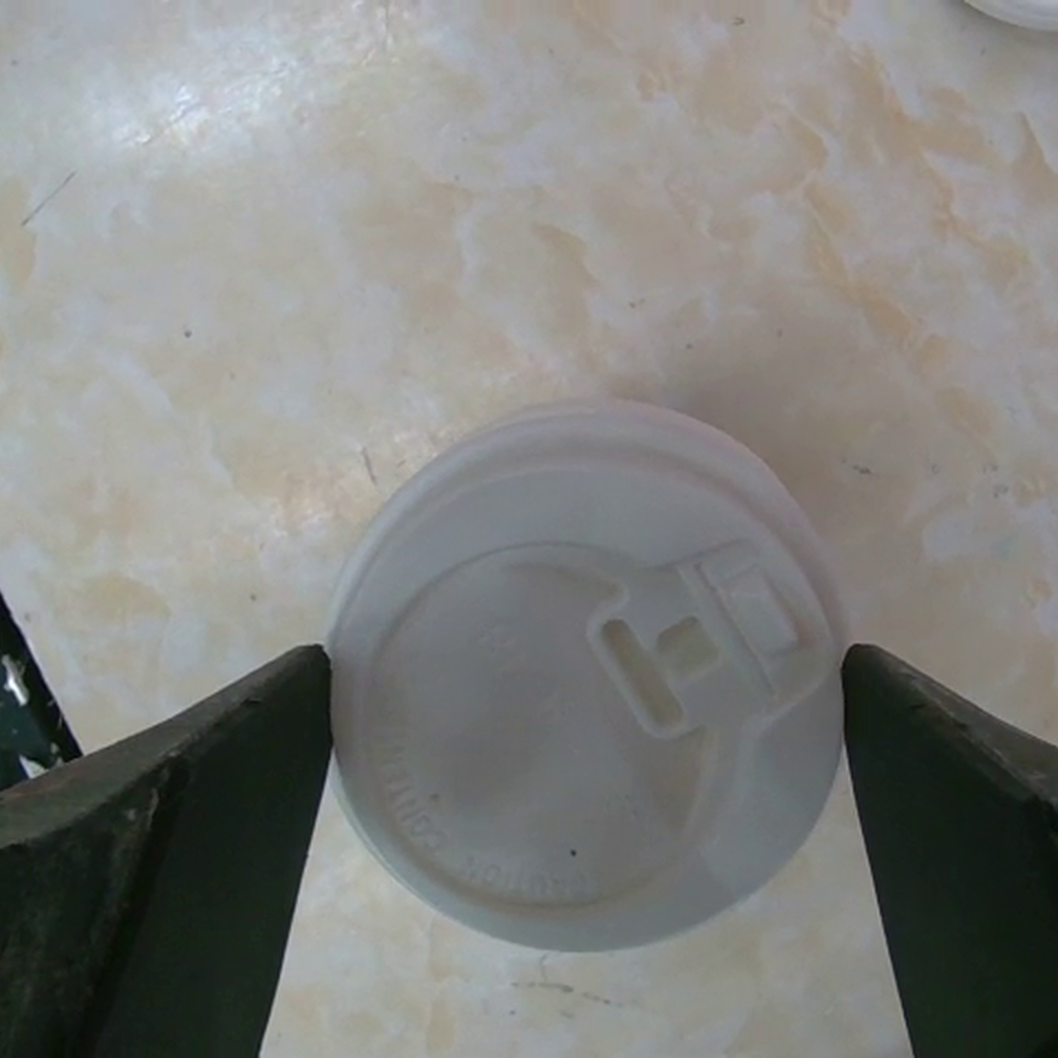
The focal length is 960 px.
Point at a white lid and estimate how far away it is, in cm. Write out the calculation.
Location: (589, 633)
Opposite edges: (587, 404), (587, 948)
Size in the image = 948 - 404 = 544 px
True size ≈ 8.1 cm
Depth = focal length * true size / size in the image = 960 * 8.1 / 544 = 14.3 cm
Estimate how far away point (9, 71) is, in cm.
24.5
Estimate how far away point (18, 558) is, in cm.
25.9
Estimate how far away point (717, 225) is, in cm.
25.4
